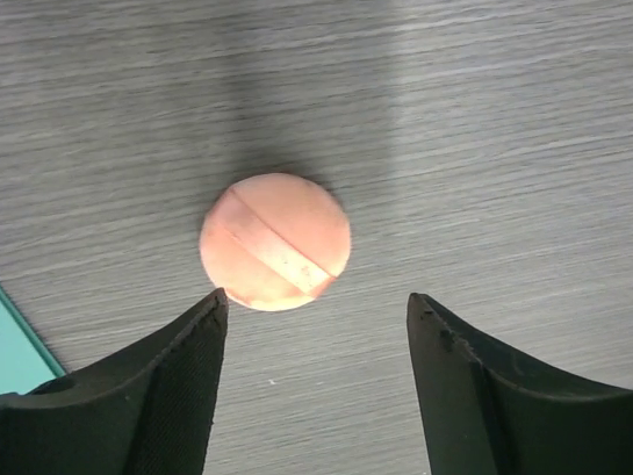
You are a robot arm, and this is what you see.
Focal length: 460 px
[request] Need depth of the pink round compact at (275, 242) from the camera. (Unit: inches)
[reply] ~6.7 inches
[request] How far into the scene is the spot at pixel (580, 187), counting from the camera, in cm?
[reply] ~19.5 centimeters
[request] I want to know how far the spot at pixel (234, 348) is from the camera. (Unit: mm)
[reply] ~214 millimeters
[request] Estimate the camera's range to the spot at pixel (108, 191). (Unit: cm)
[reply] ~16.6 centimeters
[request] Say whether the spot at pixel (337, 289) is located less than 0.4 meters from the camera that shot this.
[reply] yes
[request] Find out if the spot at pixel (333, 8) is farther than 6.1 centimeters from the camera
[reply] yes
